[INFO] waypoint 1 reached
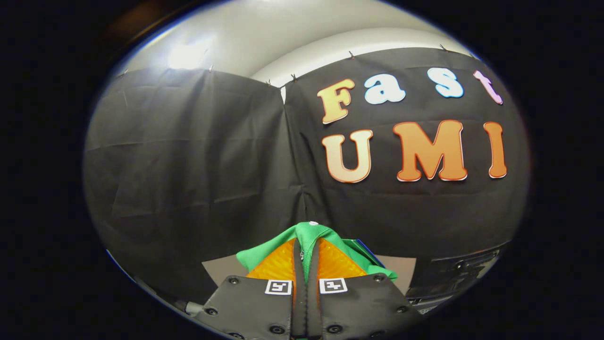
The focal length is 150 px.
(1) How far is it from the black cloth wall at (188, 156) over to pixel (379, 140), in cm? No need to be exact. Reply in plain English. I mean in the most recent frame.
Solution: I'd say 112 cm.
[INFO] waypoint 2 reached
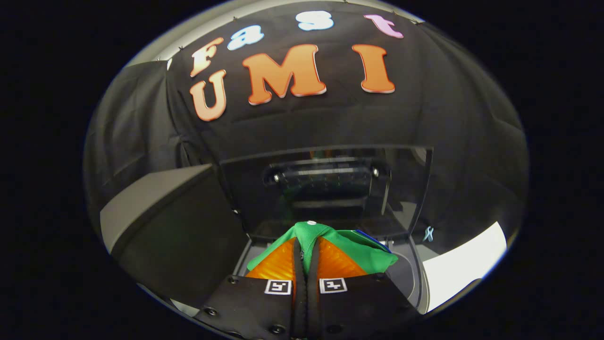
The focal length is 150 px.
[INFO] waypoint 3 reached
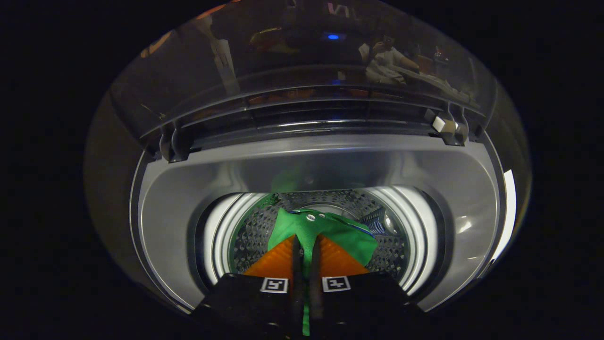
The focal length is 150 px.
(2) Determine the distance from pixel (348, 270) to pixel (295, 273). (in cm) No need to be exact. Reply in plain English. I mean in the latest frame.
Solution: Roughly 3 cm in a straight line.
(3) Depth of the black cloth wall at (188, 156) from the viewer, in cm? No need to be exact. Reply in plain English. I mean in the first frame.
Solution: The black cloth wall at (188, 156) sits about 71 cm away.
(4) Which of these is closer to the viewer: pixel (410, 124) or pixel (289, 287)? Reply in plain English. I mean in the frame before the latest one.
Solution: Pixel (289, 287), I think.
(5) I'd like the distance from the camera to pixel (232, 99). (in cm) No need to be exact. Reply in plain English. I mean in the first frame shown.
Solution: Its depth is about 96 cm.
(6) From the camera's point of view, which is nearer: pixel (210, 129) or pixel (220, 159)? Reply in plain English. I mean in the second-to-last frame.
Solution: Pixel (210, 129), I think.
